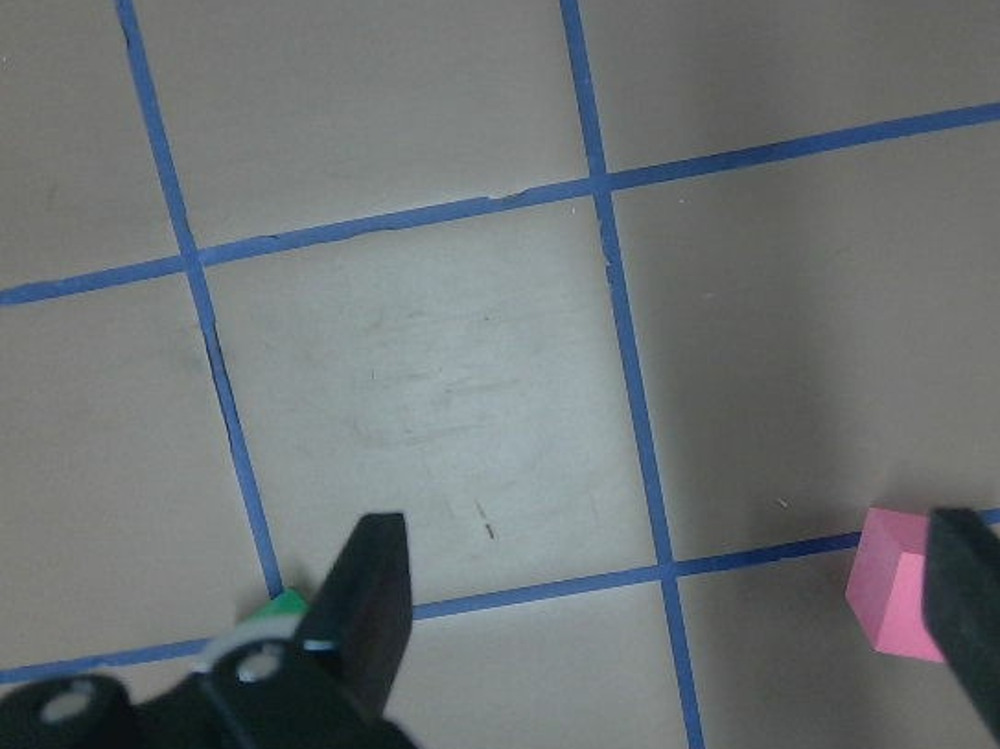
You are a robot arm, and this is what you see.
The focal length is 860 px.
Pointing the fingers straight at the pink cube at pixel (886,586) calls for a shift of 13.4 cm to the right and 16.5 cm down.
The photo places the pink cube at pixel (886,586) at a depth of 46.2 cm.
